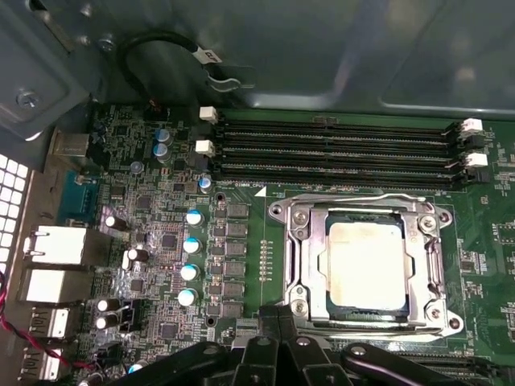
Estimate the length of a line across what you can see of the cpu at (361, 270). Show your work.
Actual size: about 4.4 cm
Edge pixels: (361, 222), (361, 309)
Size in pixels = 309 - 222 = 87 px
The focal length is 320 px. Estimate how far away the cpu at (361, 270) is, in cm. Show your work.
Distance = focal length * actual size / size in pixels = 320 * 4.4 / 87 = 16.2 cm
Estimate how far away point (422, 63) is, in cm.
15.3
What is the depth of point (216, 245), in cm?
17.3
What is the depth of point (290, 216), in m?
0.173
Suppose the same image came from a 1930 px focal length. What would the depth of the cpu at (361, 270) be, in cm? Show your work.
Distance = focal length * actual size / size in pixels = 1930 * 4.4 / 87 = 97.6 cm
